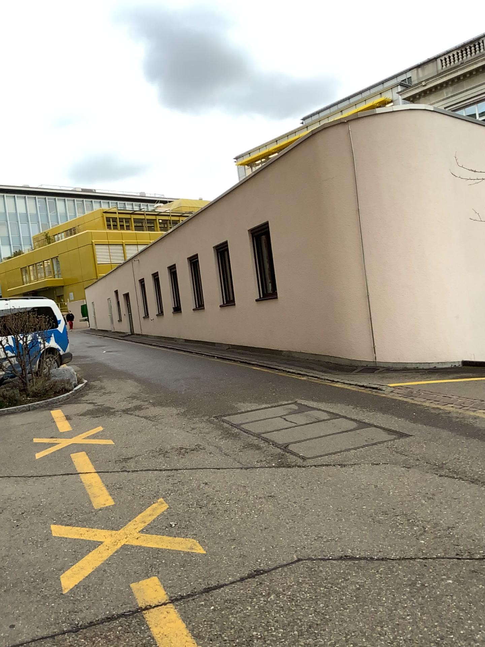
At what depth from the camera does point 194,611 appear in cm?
251

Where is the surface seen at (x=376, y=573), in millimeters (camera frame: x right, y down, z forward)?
(680, 1295, 2703)

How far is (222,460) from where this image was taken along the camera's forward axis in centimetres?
478

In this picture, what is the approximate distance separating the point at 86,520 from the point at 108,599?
112 centimetres

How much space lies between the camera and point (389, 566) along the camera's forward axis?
276 cm

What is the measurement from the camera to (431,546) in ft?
9.64

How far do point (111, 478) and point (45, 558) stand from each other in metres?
1.28

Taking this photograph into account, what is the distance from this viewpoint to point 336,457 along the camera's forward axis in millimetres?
4602

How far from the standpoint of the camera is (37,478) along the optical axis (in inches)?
183

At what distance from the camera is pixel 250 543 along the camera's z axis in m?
3.15

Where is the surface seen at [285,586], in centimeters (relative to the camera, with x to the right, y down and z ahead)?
(22, 134, 266)

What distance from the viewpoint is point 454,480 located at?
3855 millimetres

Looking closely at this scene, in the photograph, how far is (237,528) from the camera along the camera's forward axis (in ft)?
11.1

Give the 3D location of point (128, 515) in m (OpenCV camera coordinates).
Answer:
(-0.79, 1.39, 3.75)
